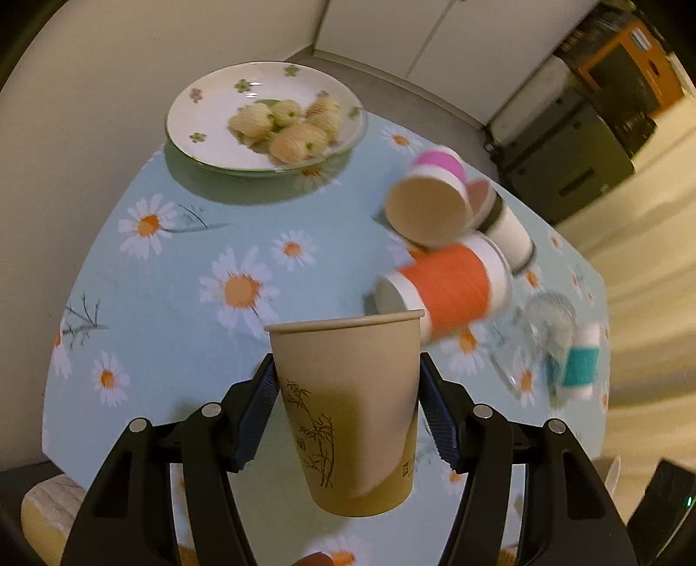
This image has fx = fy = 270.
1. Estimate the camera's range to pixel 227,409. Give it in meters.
0.077 metres.
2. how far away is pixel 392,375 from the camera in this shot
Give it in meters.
0.091 metres.
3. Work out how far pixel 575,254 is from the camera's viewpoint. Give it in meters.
0.377 metres.
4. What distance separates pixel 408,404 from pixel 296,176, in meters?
0.218 metres.
